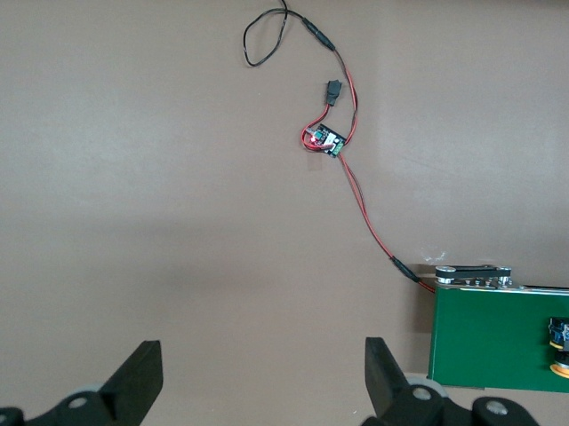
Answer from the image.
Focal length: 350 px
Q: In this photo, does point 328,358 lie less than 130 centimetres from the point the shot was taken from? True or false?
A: True
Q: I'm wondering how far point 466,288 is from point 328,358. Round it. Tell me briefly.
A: I get 25 centimetres.
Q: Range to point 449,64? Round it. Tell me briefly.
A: Depth: 54 centimetres.
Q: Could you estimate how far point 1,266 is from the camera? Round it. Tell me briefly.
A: I'd estimate 60 centimetres.
